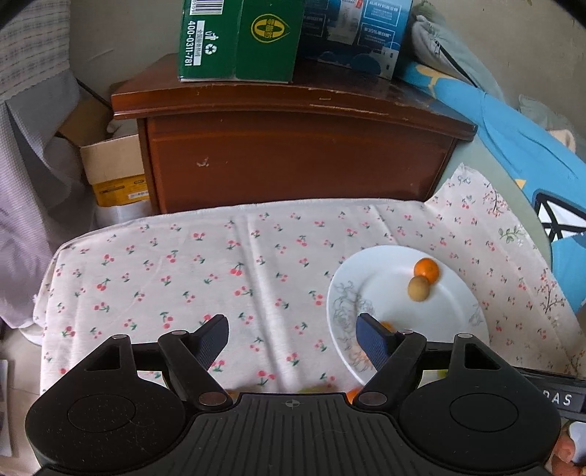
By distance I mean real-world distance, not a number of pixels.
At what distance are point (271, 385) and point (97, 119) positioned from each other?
598mm

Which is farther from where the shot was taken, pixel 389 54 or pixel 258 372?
pixel 389 54

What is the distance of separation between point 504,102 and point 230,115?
0.51 m

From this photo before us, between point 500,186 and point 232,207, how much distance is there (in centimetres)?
39.1

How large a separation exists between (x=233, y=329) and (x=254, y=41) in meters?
0.27

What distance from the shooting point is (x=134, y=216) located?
44.8 centimetres

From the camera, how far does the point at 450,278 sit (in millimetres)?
315

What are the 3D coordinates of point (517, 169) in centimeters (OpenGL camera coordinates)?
(31.6, 11.8, -27.7)

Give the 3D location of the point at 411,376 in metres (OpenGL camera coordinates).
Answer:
(0.035, -0.038, -0.071)

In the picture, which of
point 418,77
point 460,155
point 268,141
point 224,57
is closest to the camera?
point 224,57

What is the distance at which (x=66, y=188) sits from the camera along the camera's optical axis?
1.106 feet

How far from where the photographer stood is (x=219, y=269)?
28.8cm

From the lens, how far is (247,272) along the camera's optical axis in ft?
0.95

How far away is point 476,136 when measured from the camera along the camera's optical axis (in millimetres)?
343

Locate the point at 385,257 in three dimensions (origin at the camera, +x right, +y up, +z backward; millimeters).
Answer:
(112, -6, -322)

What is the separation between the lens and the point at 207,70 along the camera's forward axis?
211 millimetres

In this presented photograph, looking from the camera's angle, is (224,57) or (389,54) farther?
(389,54)

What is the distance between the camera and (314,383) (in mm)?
219

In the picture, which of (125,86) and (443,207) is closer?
(125,86)

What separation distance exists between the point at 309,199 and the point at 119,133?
435 mm

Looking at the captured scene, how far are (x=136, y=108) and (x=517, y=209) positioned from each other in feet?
1.60

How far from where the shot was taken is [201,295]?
0.26 m

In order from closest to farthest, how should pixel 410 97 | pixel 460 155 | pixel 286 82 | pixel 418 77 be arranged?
pixel 286 82, pixel 410 97, pixel 460 155, pixel 418 77
